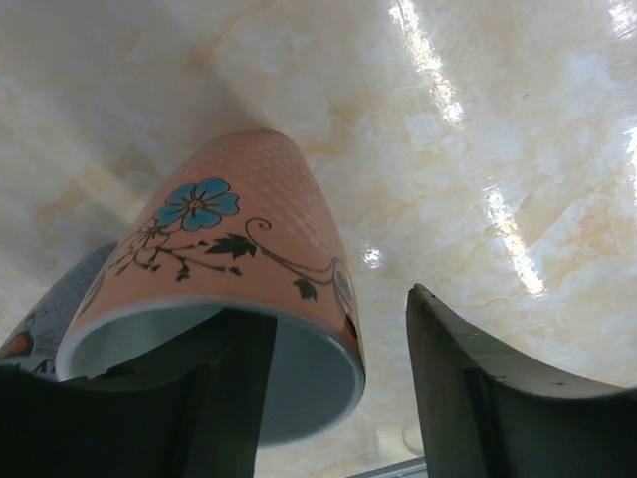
[request] Distance of the mug at column 239, row 229 from the lens? (Unit: cm)
[reply] Somewhere near 10.9 centimeters.
[request] What's the camera depth reading for the spot at column 211, row 386? (Unit: cm)
[reply] Estimated at 7.7 centimeters.
[request] Give me the range from the camera to the spot at column 226, row 24. (Unit: cm)
[reply] Somewhere near 15.2 centimeters.
[request] Depth reading at the spot at column 26, row 266? (Unit: cm)
[reply] Roughly 23.0 centimeters.
[request] i need the depth for the spot at column 1, row 174
(Unit: cm)
[reply] That's 19.2 centimeters.
[request] what is distance of the spot at column 594, row 65 to the camera
(Unit: cm)
[reply] 16.0 centimeters, roughly.
[request] What is the direct line distance between the mug at column 239, row 229 and the spot at column 338, row 305? (Unit: cm)
[reply] Looks like 3.2 centimeters.
[request] Can you tell how far the spot at column 338, row 305 is from the camera? (Unit: cm)
[reply] Depth: 11.1 centimeters.
